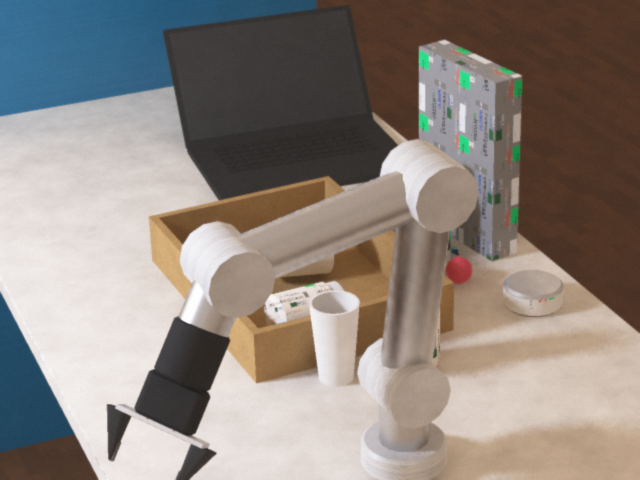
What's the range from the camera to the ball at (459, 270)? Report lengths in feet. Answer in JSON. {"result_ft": 7.9}
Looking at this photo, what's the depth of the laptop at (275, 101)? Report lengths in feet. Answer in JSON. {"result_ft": 9.6}
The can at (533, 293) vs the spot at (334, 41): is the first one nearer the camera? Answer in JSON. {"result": true}
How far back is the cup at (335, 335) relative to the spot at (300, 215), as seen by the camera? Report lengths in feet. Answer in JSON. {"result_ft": 1.0}
